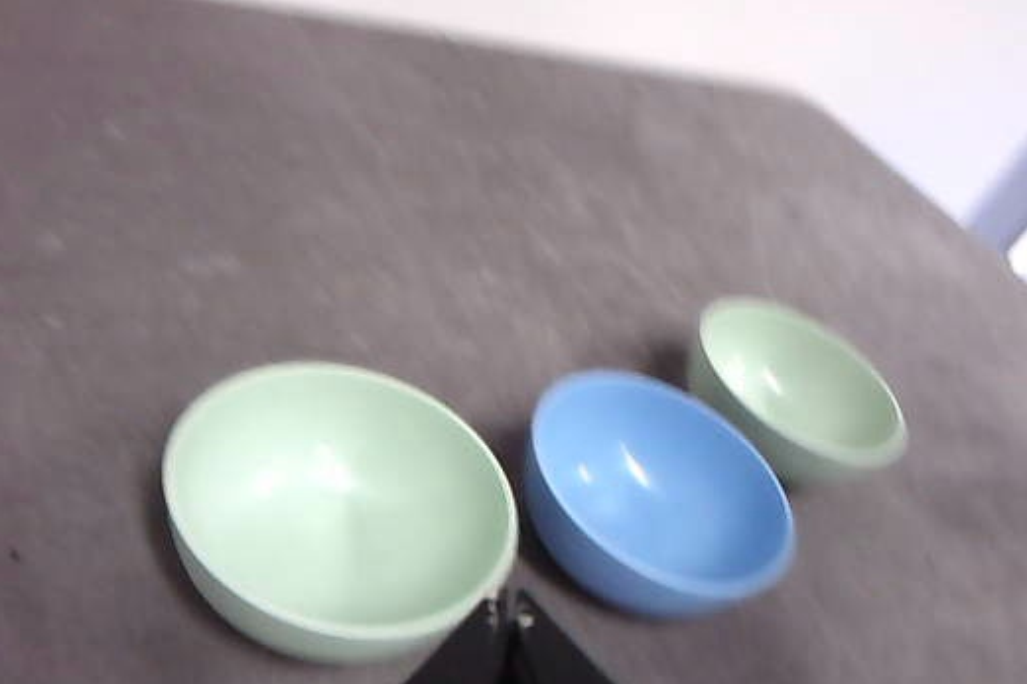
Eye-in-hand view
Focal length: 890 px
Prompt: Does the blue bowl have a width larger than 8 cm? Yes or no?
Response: yes

